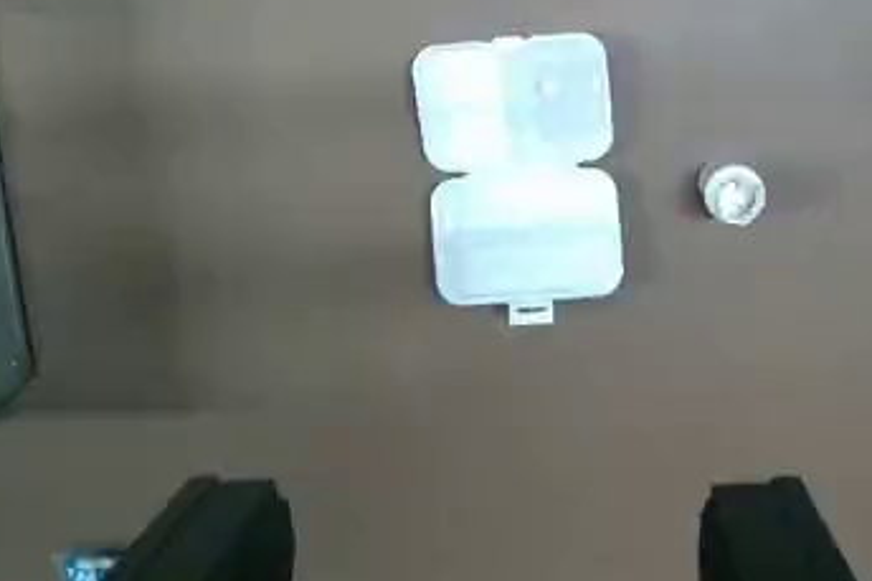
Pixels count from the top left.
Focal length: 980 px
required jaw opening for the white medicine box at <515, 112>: 0.099 metres
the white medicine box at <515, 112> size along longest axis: 0.164 metres
